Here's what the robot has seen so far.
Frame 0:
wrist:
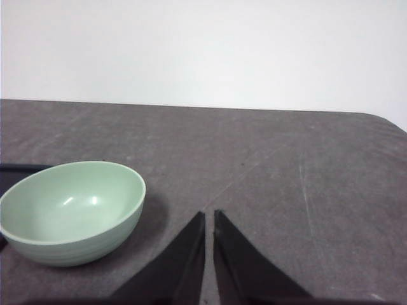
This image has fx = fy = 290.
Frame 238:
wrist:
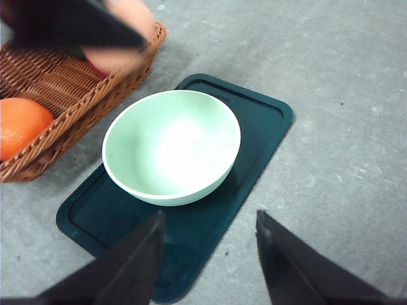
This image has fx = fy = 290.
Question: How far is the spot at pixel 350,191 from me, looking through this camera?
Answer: Approximately 11.8 inches

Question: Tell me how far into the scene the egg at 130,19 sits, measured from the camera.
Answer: Approximately 7.0 inches

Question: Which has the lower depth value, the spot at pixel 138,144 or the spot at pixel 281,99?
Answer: The spot at pixel 138,144

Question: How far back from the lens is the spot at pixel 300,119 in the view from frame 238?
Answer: Approximately 14.2 inches

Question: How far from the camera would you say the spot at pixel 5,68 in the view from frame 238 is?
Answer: Approximately 15.4 inches

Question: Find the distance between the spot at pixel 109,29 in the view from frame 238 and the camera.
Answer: Approximately 6.3 inches

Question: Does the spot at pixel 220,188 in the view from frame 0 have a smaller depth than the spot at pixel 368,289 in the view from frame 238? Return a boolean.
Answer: False

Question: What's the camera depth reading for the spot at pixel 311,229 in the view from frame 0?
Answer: Approximately 13.4 inches

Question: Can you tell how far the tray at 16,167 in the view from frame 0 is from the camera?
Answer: Approximately 16.4 inches

